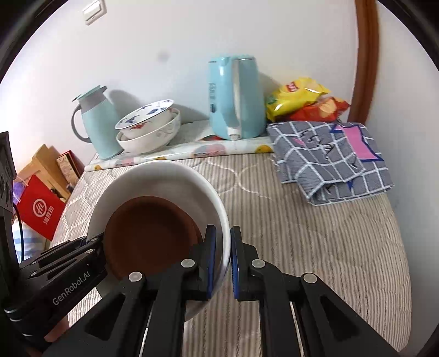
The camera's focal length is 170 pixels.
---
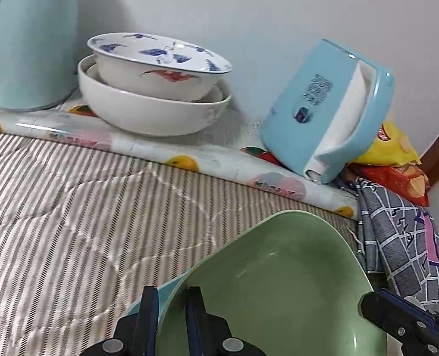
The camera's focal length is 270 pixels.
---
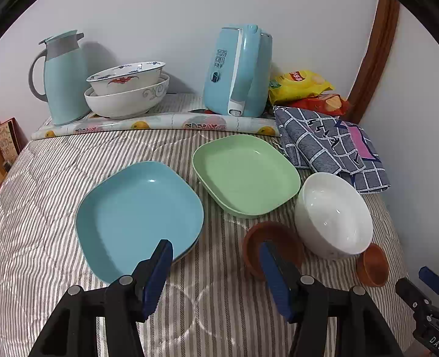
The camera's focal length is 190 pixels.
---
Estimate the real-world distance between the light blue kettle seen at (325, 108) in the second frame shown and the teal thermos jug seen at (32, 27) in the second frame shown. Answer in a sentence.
The 3D distance between the light blue kettle seen at (325, 108) in the second frame shown and the teal thermos jug seen at (32, 27) in the second frame shown comes to 0.372 m.
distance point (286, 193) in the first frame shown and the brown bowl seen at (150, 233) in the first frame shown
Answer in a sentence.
Taking depth into account, point (286, 193) in the first frame shown and the brown bowl seen at (150, 233) in the first frame shown are 0.252 m apart.
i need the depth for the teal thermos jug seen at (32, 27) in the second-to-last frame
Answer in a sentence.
The estimated depth of the teal thermos jug seen at (32, 27) in the second-to-last frame from the camera is 0.217 m.
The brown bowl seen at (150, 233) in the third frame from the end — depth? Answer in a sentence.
The z-distance from the camera to the brown bowl seen at (150, 233) in the third frame from the end is 0.120 m.
